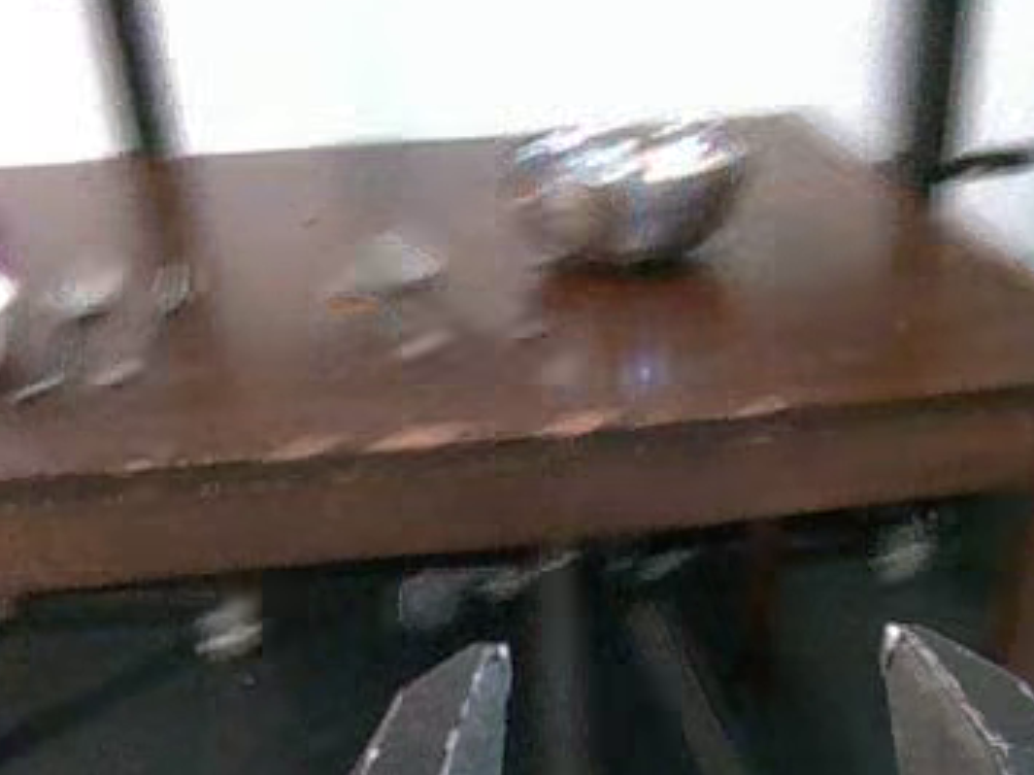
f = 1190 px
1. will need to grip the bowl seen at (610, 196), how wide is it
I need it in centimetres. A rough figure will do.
approximately 14 cm
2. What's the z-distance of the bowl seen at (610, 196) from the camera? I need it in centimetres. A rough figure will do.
approximately 70 cm
